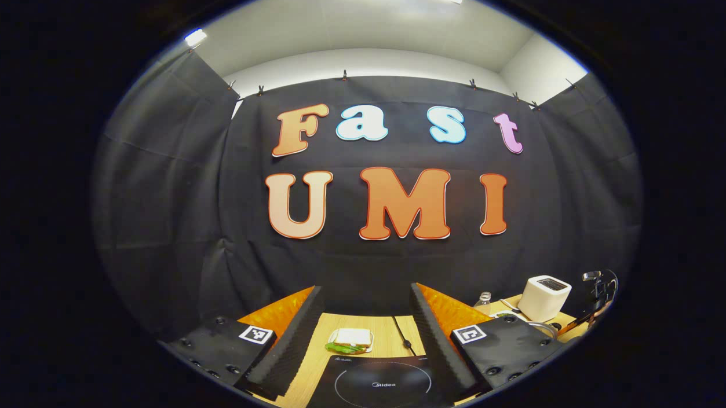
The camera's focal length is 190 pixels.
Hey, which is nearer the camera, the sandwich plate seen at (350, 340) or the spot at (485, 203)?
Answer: the sandwich plate seen at (350, 340)
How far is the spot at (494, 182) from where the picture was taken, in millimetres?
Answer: 619 millimetres
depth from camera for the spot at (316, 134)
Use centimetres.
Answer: 72.2 centimetres
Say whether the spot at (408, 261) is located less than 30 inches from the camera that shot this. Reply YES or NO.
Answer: YES
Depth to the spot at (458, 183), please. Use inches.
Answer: 25.2 inches
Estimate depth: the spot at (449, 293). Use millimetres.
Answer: 630 millimetres
